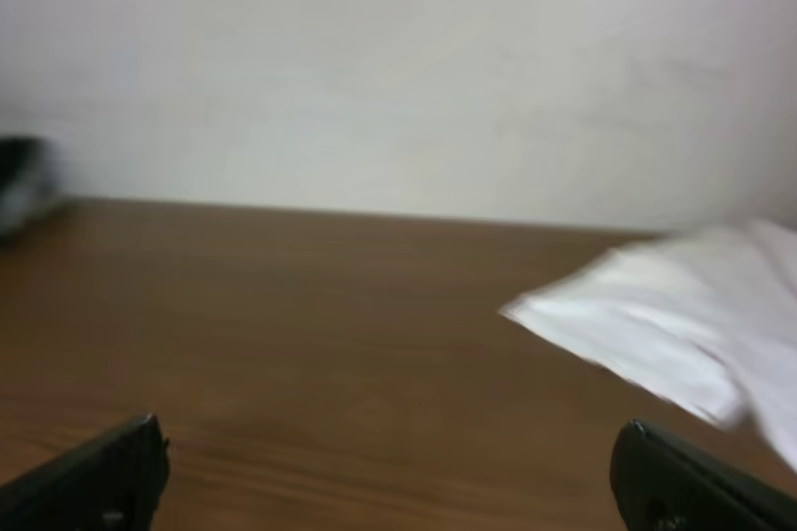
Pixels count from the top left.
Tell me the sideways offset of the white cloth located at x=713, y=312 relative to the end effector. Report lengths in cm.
I'd say 27.4 centimeters to the right.

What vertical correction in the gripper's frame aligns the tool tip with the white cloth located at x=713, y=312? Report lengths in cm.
Go 13.4 centimeters down.

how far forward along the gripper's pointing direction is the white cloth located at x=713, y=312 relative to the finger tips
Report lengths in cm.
28.2 centimeters in the pointing direction.

